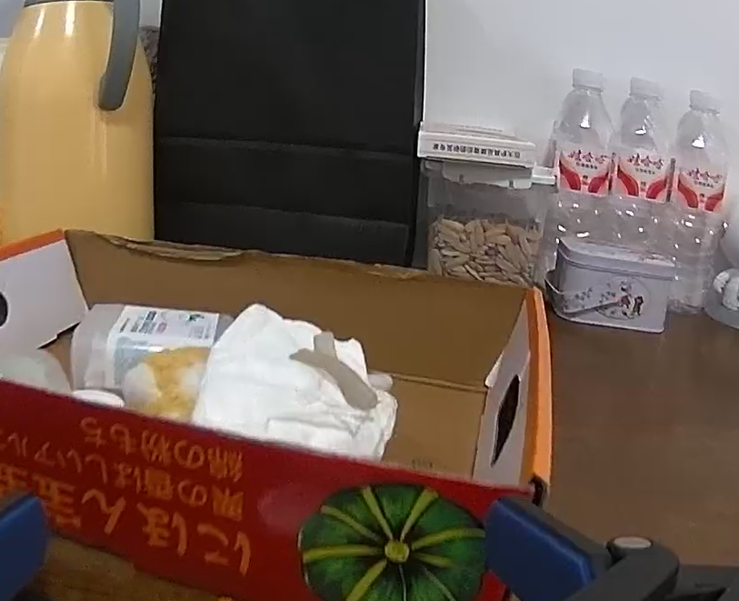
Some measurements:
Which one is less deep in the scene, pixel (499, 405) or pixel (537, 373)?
pixel (537, 373)
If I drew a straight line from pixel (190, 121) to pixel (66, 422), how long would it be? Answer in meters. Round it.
0.47
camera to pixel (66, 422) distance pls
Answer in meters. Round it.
0.21
